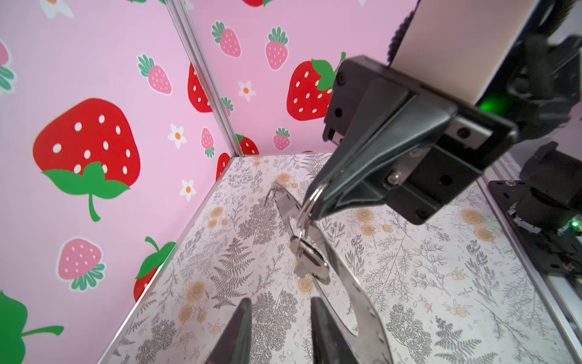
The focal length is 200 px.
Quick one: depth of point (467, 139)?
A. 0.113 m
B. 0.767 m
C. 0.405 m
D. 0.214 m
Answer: A
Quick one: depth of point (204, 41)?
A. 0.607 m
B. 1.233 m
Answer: A
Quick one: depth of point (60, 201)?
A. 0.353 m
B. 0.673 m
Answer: A
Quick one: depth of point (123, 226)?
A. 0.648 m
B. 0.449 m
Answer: B
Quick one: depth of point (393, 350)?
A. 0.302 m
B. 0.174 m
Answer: A
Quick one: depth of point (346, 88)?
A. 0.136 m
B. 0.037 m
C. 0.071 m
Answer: A
